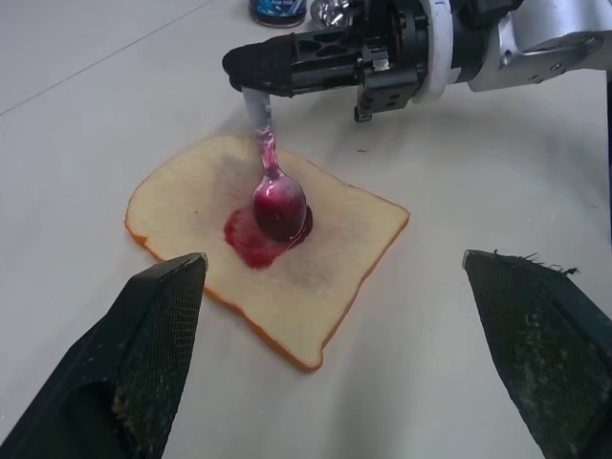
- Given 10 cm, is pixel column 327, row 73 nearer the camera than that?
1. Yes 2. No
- 2. No
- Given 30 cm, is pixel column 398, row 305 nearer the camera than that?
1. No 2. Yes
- 2. Yes
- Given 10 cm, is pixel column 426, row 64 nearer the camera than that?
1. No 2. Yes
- 1. No
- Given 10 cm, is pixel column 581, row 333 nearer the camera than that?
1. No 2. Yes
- 2. Yes
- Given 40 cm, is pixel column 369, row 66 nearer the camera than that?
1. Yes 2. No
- 1. Yes
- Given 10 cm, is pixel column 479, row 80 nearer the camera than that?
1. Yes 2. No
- 2. No
